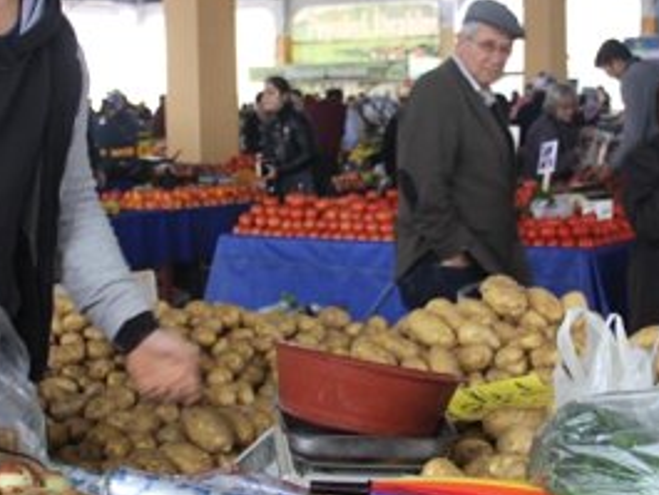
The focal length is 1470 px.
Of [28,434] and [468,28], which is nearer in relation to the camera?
[28,434]

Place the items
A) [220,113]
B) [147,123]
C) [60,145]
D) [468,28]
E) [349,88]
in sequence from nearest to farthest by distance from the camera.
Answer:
[60,145], [468,28], [220,113], [147,123], [349,88]

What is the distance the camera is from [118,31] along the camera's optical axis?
42.0 metres

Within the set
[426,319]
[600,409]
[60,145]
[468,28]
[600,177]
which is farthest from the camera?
[600,177]

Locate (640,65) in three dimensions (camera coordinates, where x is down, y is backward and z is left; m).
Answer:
(-1.26, -10.24, -2.16)

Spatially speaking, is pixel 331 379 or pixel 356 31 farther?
pixel 356 31

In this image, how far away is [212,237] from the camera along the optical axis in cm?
1126

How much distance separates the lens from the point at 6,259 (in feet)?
8.79

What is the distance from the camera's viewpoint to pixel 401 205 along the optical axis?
5.49m

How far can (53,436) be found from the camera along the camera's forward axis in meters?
3.32

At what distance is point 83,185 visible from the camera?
9.42 ft

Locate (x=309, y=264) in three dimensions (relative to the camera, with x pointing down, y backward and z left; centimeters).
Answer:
(10, -852, 11)

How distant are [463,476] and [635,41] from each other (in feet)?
61.8

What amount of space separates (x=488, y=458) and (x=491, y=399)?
0.30m

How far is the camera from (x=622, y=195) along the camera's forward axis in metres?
5.17

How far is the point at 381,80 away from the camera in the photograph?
3585cm

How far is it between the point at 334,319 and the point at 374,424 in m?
1.79

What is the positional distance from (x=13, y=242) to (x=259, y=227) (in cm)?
623

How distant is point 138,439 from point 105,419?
16 centimetres

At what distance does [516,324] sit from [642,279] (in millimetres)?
1477

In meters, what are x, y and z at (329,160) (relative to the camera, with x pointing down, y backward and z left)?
(-0.90, -15.27, 0.00)

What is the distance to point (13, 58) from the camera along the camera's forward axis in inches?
103

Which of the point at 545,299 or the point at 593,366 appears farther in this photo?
the point at 545,299
